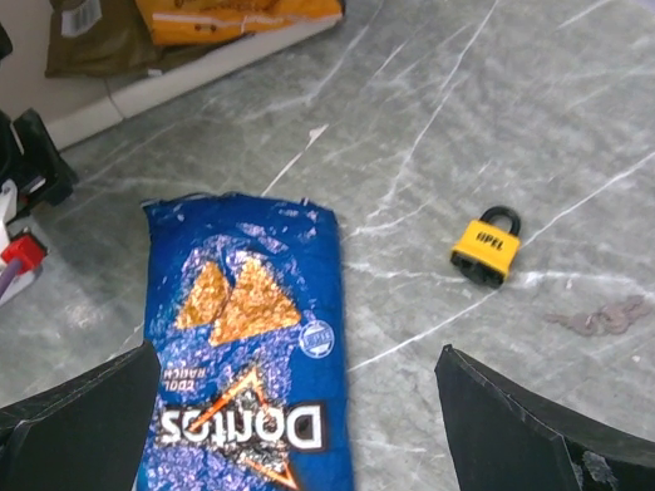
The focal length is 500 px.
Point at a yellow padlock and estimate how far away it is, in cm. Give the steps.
Position in the image: (486, 250)
Edge pixels: (468, 228), (512, 259)
Span in the image = sqrt((512 - 468)^2 + (259 - 228)^2) = 54 px
Actual span: about 4.3 cm
Depth = focal length * actual span / span in the image = 500 * 4.3 / 54 = 39.8 cm
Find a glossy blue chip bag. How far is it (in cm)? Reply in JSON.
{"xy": [246, 480], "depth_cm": 37.2}
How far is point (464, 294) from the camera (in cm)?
41.9
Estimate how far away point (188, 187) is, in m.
0.470
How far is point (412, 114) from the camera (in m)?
0.458
